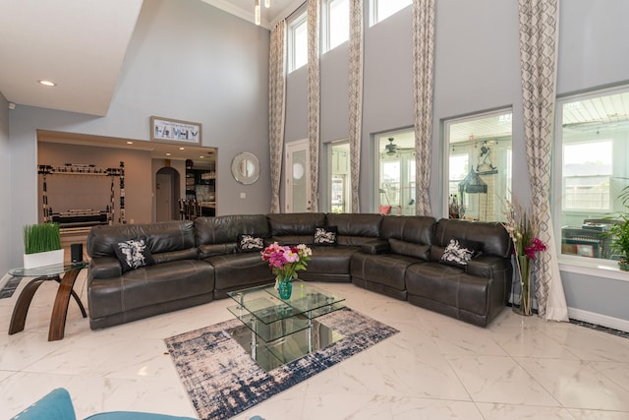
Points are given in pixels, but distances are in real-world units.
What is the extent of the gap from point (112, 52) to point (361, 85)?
12.0ft

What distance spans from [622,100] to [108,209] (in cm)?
1053

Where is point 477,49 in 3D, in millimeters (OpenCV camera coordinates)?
(2057, -2026, 3768)

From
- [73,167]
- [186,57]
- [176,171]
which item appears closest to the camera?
[186,57]

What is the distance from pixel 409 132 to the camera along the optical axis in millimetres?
4742

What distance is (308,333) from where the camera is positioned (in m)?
2.75

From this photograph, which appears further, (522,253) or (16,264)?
(16,264)

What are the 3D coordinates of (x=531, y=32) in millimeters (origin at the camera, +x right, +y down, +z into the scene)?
(2350, -1919, 3230)

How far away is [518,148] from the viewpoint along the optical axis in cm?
347

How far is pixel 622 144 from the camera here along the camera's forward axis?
2.97 meters

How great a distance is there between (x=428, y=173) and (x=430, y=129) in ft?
2.07

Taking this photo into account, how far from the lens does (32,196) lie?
465 cm

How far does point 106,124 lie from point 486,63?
19.3 feet

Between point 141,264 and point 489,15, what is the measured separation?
5060 millimetres

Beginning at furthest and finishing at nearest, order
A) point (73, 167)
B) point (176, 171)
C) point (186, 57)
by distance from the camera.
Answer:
point (176, 171)
point (73, 167)
point (186, 57)

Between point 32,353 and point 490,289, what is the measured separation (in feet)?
13.2

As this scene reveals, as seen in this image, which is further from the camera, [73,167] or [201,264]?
[73,167]

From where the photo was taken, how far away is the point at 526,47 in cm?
325

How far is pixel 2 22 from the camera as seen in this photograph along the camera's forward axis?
2.21 metres

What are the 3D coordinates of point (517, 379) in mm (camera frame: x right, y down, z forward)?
(1433, 1194, 2104)

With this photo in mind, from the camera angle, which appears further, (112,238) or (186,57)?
(186,57)

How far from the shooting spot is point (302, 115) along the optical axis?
6.45 metres

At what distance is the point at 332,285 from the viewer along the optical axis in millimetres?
4168
